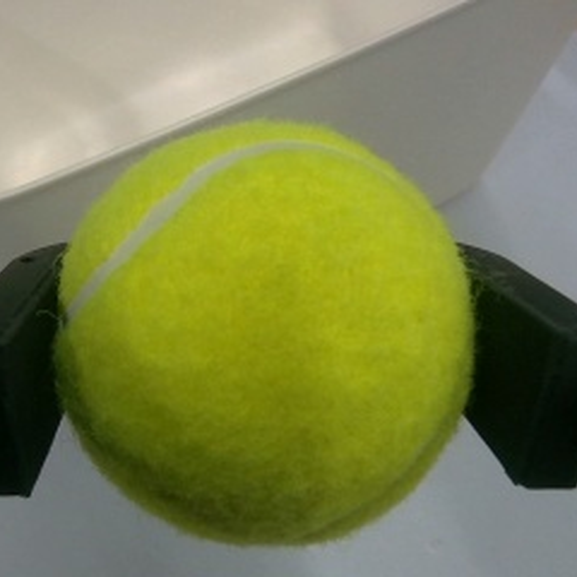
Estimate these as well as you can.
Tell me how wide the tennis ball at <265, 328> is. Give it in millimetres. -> 65 millimetres
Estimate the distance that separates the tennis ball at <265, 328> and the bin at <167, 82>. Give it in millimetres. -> 293 millimetres
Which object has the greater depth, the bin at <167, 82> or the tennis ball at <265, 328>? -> The bin
